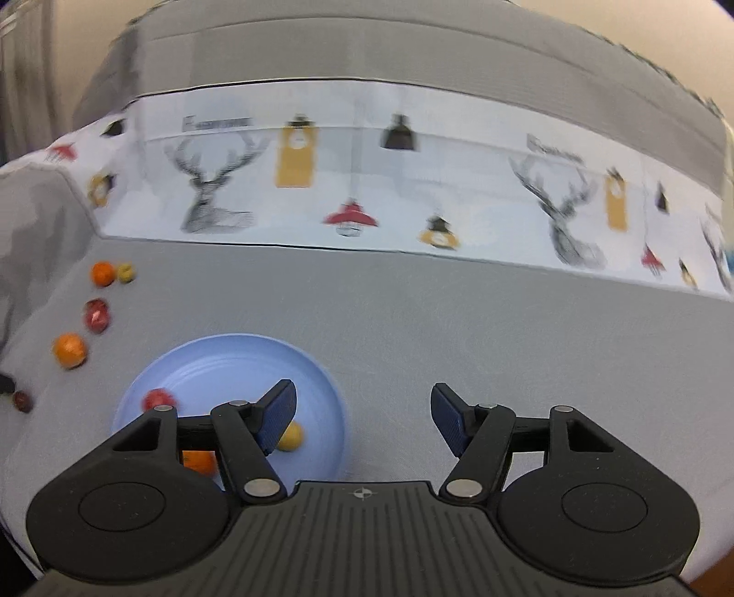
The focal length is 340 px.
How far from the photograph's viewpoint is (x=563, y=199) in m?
0.531

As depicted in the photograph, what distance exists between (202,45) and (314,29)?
0.689ft

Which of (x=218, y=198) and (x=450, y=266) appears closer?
(x=450, y=266)

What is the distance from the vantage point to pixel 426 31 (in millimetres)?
443

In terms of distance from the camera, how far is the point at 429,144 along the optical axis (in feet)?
1.680

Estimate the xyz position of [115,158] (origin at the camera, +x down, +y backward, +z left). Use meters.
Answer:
(-0.271, -0.453, 0.451)

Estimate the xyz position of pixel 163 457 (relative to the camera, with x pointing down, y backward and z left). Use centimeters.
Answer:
(3.2, -6.0, 4.4)

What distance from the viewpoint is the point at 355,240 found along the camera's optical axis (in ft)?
1.600

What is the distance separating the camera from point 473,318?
386 mm

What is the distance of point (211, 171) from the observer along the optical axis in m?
0.525

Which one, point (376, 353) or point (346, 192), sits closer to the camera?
point (376, 353)

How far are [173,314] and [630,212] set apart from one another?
0.816m

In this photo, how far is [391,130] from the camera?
50.6 cm

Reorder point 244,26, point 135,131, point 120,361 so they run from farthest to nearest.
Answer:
point 135,131 → point 244,26 → point 120,361

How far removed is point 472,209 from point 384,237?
0.163 meters

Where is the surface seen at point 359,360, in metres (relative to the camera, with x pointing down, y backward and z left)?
(0.051, -0.332, 0.005)

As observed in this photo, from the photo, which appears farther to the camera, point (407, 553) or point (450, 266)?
point (450, 266)

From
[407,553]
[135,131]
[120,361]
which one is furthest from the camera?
[135,131]

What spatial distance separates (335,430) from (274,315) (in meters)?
0.162

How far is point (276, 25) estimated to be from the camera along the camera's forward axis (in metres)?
0.432

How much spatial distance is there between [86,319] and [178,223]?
245 millimetres

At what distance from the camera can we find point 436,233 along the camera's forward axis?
20.15 inches

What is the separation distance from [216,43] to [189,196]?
0.974 feet
